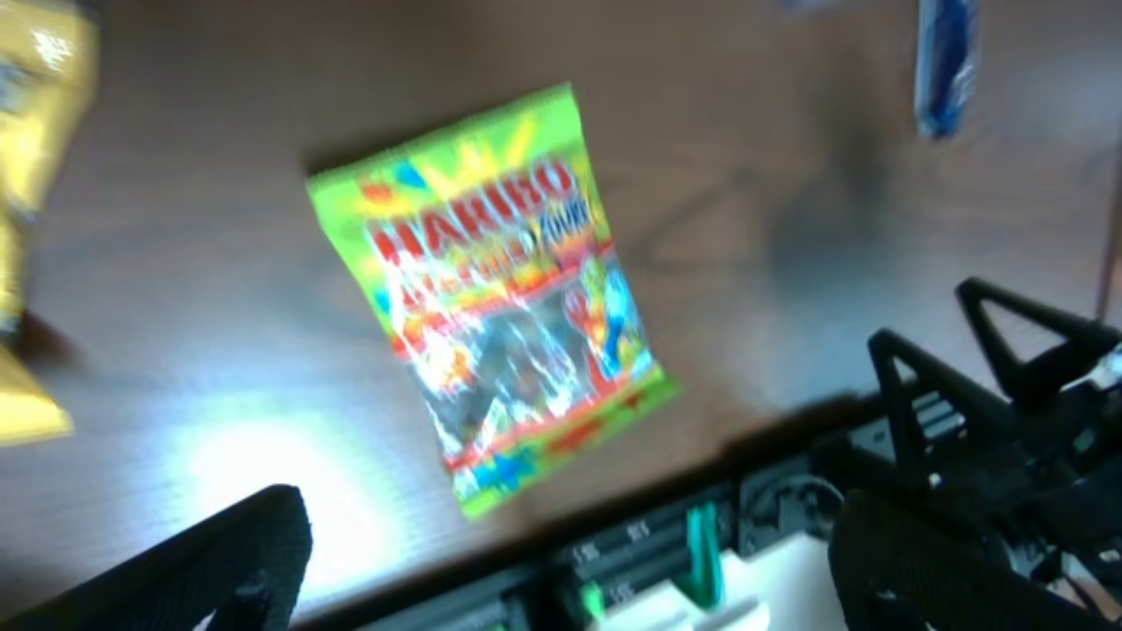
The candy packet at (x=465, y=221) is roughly 5 inches across.
